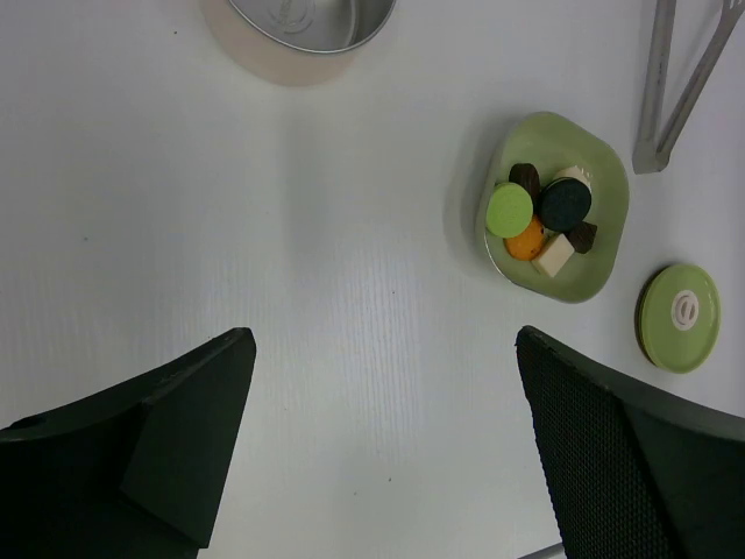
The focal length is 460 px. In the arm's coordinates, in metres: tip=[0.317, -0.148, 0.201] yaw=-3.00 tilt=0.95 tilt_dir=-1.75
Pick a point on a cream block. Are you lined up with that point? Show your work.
Cream block: at (555, 256)
Spot straight below the gripper: (278, 309)
Gap right in the image ≈ 0.235 m
Gap up in the image ≈ 0.041 m
Image right, in the arm's axes = (cos(yaw), sin(yaw)) = (cos(-3.00), sin(-3.00)) = (-0.990, -0.141)
Image up, in the arm's axes = (-sin(yaw), cos(yaw)) = (0.141, -0.990)
Move = gap right · image right + gap up · image up = 0.235 · (-0.990, -0.141) + 0.041 · (0.141, -0.990) = (-0.227, -0.074) m
New position = tip + move = (0.317, -0.148) + (-0.227, -0.074) = (0.090, -0.222) m
Distance to move = √((-0.227)² + (-0.074)²) = 0.239 m
Lined up (within 0.02 m)? 0.239 ≥ 0.02, so no
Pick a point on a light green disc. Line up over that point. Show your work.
Light green disc: at (508, 210)
Spot straight below the gripper: (278, 309)
Gap right in the image ≈ 0.182 m
Gap up in the image ≈ 0.078 m
Image right, in the arm's axes = (cos(yaw), sin(yaw)) = (cos(-3.00), sin(-3.00)) = (-0.990, -0.141)
Image up, in the arm's axes = (-sin(yaw), cos(yaw)) = (0.141, -0.990)
Move = gap right · image right + gap up · image up = 0.182 · (-0.990, -0.141) + 0.078 · (0.141, -0.990) = (-0.169, -0.103) m
New position = tip + move = (0.317, -0.148) + (-0.169, -0.103) = (0.148, -0.251) m
Distance to move = √((-0.169)² + (-0.103)²) = 0.198 m
Already lined up (within 0.02 m)? 0.198 ≥ 0.02, so no
